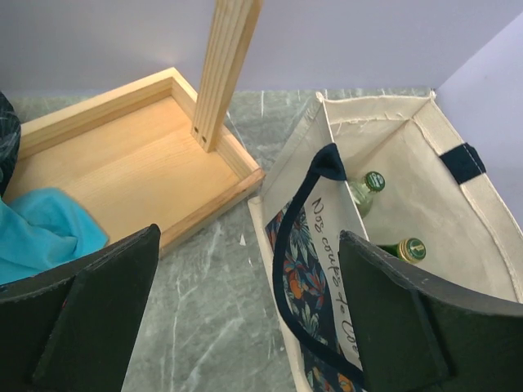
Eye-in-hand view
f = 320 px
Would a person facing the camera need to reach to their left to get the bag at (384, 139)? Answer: Yes
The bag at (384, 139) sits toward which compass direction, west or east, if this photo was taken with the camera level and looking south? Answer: West
